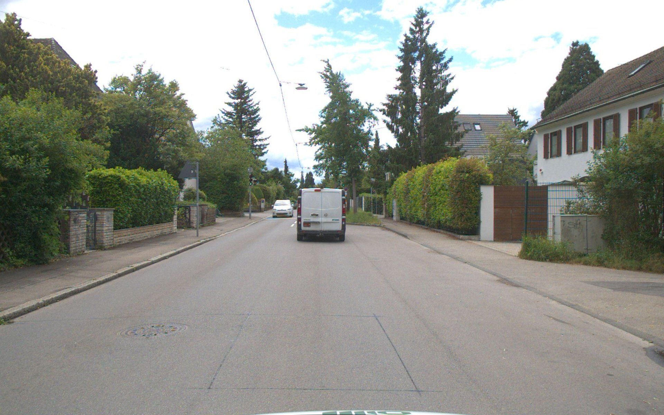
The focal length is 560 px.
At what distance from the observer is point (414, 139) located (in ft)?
135

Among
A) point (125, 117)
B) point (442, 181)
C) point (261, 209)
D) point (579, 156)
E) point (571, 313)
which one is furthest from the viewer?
point (261, 209)

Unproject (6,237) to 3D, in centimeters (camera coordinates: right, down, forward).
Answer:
(-682, 66, 1148)

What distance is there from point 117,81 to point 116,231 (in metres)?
20.5

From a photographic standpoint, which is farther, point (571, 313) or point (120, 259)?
point (120, 259)

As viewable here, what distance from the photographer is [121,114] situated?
111 ft

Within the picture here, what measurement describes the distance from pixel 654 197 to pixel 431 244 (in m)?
8.06

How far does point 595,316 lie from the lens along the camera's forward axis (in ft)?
25.8

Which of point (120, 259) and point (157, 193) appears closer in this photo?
point (120, 259)

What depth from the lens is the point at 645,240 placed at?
13880 mm

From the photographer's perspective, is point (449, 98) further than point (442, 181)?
Yes

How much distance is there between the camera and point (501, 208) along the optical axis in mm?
21981

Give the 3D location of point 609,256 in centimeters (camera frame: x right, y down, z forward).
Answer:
(672, 124, 1378)

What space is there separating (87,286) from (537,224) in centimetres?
1718

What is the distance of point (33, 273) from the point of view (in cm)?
1120

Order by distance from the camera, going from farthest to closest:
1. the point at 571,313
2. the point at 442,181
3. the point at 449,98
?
1. the point at 449,98
2. the point at 442,181
3. the point at 571,313

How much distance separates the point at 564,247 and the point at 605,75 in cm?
2450

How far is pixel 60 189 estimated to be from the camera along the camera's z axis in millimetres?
13142

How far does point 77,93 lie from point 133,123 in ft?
31.5

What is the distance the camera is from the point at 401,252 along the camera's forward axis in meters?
17.3

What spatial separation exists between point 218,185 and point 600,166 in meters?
35.8

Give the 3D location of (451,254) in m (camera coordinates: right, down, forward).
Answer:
(3.49, 1.45, 17.01)

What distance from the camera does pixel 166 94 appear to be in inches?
1328
